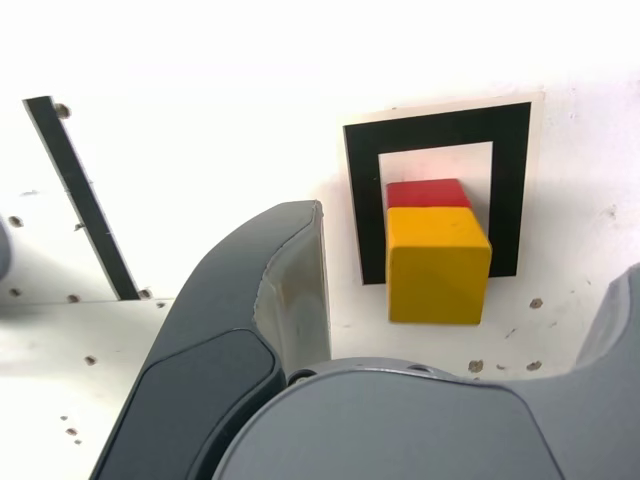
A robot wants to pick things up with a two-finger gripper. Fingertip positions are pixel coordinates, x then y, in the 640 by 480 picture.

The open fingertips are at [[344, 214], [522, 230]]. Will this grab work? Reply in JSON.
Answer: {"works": true}

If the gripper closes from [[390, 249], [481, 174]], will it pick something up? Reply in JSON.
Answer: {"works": false, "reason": "finger_hits_object"}

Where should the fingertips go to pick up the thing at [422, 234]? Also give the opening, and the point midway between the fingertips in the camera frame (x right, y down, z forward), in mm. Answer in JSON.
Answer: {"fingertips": [[363, 251], [495, 253]], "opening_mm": 64, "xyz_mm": [55, 6, 193]}

